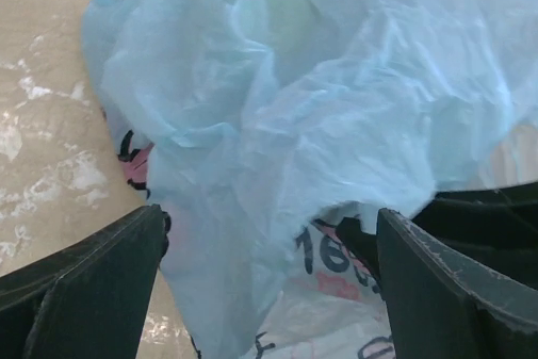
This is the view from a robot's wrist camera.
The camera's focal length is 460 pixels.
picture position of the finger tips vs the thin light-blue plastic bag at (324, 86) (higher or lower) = lower
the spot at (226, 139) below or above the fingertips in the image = above
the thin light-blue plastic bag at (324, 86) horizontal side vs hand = right
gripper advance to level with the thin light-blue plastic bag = 3.0 in
